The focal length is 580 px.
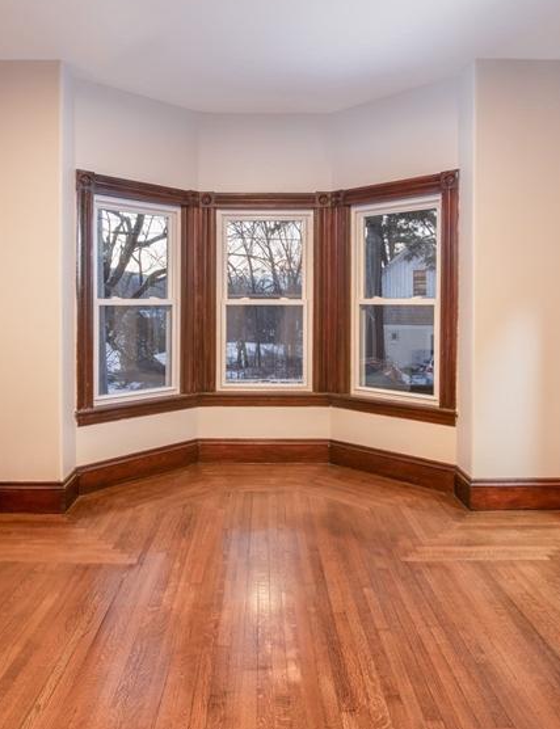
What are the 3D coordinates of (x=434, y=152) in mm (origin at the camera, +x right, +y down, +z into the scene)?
(1097, -1510, 4132)

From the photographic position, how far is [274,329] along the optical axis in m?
4.92

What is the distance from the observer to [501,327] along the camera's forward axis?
12.6 feet

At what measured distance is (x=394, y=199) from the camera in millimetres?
4402

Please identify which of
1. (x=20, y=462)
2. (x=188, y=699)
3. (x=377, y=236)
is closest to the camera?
(x=188, y=699)

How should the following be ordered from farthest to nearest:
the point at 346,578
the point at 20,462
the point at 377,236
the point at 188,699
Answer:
the point at 377,236 → the point at 20,462 → the point at 346,578 → the point at 188,699

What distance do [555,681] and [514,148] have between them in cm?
302

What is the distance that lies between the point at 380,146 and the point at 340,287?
1.13 m

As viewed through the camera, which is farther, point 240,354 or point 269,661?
point 240,354

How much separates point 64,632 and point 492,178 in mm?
3502

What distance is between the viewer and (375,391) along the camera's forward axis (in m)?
4.70

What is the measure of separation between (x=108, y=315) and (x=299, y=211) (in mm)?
1773

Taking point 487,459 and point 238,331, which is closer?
point 487,459

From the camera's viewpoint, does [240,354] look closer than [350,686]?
No

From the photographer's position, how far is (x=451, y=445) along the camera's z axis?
422 centimetres

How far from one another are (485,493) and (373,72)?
288 cm

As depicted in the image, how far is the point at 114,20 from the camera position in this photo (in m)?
3.04

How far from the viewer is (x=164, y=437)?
461 centimetres

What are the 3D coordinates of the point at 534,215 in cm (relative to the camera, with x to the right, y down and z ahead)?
(163, -96, 379)

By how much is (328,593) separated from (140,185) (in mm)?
3085

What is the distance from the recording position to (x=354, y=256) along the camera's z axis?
473 centimetres

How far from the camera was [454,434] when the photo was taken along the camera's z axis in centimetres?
421

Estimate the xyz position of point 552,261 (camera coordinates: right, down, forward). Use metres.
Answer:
(1.75, -0.67, 3.82)
